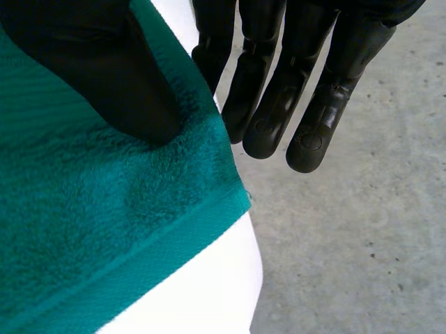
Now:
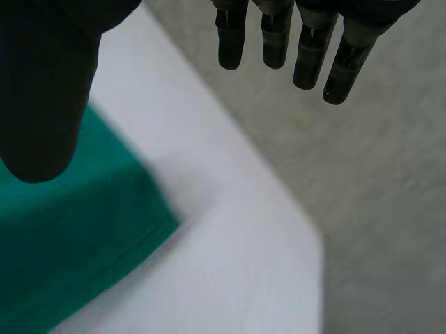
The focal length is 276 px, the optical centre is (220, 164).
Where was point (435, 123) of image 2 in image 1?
[420, 199]
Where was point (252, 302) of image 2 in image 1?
out of view
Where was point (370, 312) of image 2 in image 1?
out of view
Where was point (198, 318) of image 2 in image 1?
out of view
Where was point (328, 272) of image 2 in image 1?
[260, 306]
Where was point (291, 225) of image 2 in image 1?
[245, 249]
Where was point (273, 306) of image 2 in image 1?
out of view
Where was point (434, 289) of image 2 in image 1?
out of view
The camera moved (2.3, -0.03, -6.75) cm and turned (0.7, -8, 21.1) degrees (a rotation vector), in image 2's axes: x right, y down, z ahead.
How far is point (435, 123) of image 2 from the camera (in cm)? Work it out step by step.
Match in image 1: (420, 199)
Lens distortion: small
Without the rotation = (420, 199) rotated by (-0.7, 8, -21.1) degrees = (485, 116)
Parallax in x = 485 − 435 = 50 px
Pixels from centre = 485 − 220 = 265 px
Depth = (focal length × move right − pixels from centre × move ahead) / parallax = (276 × 2.3 − 265 × (-6.75)) / 50 = (634.8 − (-1788.75)) / 50 = 2423.55 / 50 = 48.5 cm
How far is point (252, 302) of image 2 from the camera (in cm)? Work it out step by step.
Match in image 1: out of view, so can't triangulate
Estimated depth ≈ 31.1 cm
